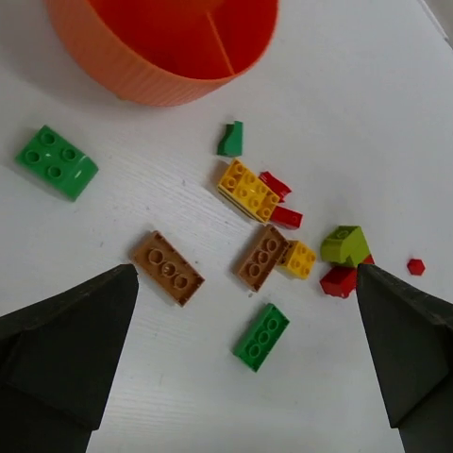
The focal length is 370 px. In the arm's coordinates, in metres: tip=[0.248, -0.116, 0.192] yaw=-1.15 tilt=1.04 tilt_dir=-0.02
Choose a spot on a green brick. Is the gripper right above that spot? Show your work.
Green brick: pixel (57, 162)
Spot straight below the gripper: (117, 254)
Error right in the picture: about -0.046 m
Error up in the picture: about 0.067 m
Picture right, in the arm's axes = (cos(yaw), sin(yaw)) = (cos(-1.15), sin(-1.15)) = (0.408, -0.913)
Picture up, in the arm's axes = (-sin(yaw), cos(yaw)) = (0.913, 0.408)
Move = error right * picture right + error up * picture up = -0.046 * (0.408, -0.913) + 0.067 * (0.913, 0.408) = (0.042, 0.069) m
Goal = tip + move = (0.248, -0.116) + (0.042, 0.069) = (0.290, -0.047) m
Length of the move = sqrt(0.042^2 + 0.069^2) = 0.081 m
Lined up (within 0.02 m)? 0.081 >= 0.02, so no
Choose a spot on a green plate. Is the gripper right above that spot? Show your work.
Green plate: pixel (261, 336)
Spot straight below the gripper: (117, 254)
Error right in the picture: about 0.142 m
Error up in the picture: about -0.089 m
Picture right, in the arm's axes = (cos(yaw), sin(yaw)) = (cos(-1.15), sin(-1.15)) = (0.408, -0.913)
Picture up, in the arm's axes = (-sin(yaw), cos(yaw)) = (0.913, 0.408)
Move = error right * picture right + error up * picture up = 0.142 * (0.408, -0.913) + (-0.089) * (0.913, 0.408) = (-0.023, -0.166) m
Goal = tip + move = (0.248, -0.116) + (-0.023, -0.166) = (0.225, -0.282) m
Length of the move = sqrt((-0.023)^2 + (-0.166)^2) = 0.168 m
Lined up (within 0.02 m)? 0.168 >= 0.02, so no
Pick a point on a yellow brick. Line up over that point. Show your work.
Yellow brick: pixel (249, 189)
Spot straight below the gripper: (117, 254)
Error right in the picture: about 0.116 m
Error up in the picture: about 0.058 m
Picture right, in the arm's axes = (cos(yaw), sin(yaw)) = (cos(-1.15), sin(-1.15)) = (0.408, -0.913)
Picture up, in the arm's axes = (-sin(yaw), cos(yaw)) = (0.913, 0.408)
Move = error right * picture right + error up * picture up = 0.116 * (0.408, -0.913) + 0.058 * (0.913, 0.408) = (0.100, -0.082) m
Goal = tip + move = (0.248, -0.116) + (0.100, -0.082) = (0.348, -0.198) m
Length of the move = sqrt(0.100^2 + (-0.082)^2) = 0.129 m
Lined up before the move (within 0.02 m)? 0.129 >= 0.02, so no
